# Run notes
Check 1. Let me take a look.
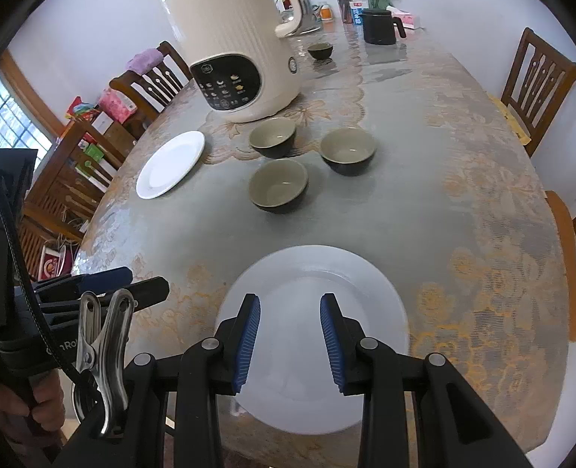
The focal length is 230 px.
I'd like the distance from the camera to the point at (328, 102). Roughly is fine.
31 cm from the camera.
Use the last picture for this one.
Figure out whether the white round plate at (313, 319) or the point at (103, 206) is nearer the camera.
Pretty sure it's the white round plate at (313, 319).
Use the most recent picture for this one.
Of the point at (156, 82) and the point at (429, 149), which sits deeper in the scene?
The point at (156, 82).
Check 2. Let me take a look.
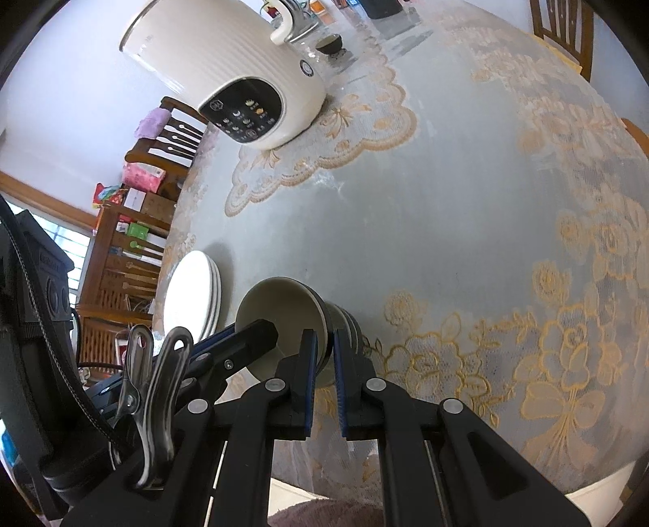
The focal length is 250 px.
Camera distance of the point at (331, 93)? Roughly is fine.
The point at (331, 93) sits about 31 cm away.
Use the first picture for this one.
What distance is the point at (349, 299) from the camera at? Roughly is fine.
17 cm from the camera.
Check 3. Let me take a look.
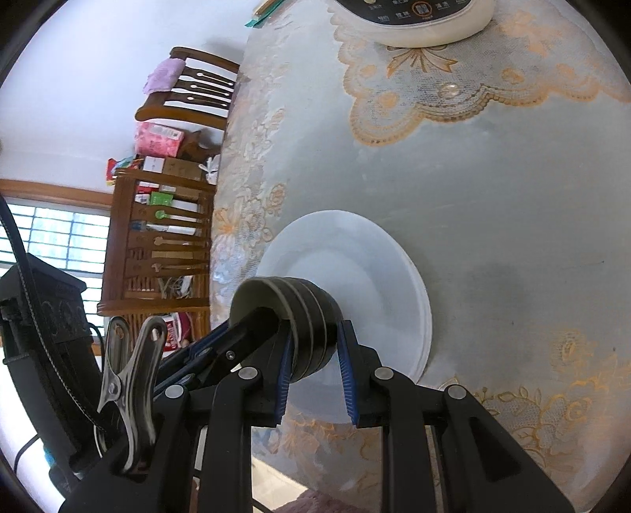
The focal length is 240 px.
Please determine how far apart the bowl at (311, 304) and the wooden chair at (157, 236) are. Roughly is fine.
About 62 cm, straight-line.
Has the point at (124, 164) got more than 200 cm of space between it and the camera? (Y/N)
N
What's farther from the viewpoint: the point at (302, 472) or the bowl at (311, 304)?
The point at (302, 472) sits farther back.
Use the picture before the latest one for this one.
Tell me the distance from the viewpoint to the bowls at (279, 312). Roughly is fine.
Around 14 cm.
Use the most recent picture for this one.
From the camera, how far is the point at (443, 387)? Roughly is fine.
Looks like 12 cm.
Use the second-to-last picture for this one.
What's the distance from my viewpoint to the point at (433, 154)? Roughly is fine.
The camera is 19 cm from the point at (433, 154).
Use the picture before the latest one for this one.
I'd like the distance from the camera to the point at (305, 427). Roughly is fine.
The point at (305, 427) sits about 7 cm away.
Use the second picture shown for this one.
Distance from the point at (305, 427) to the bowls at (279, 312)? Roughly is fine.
Best guess: 8 cm.
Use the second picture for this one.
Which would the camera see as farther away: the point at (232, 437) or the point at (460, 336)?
That would be the point at (460, 336).
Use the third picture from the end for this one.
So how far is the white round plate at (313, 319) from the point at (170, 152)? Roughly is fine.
~37 cm
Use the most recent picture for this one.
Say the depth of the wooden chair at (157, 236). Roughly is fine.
56 cm or so.
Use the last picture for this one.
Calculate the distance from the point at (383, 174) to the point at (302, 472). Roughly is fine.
I'd say 30 cm.
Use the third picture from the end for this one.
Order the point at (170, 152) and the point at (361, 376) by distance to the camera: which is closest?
That would be the point at (361, 376).
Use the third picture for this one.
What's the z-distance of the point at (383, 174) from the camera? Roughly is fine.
Close to 16 cm.
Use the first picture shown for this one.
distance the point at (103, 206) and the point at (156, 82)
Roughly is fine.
roughly 81 cm
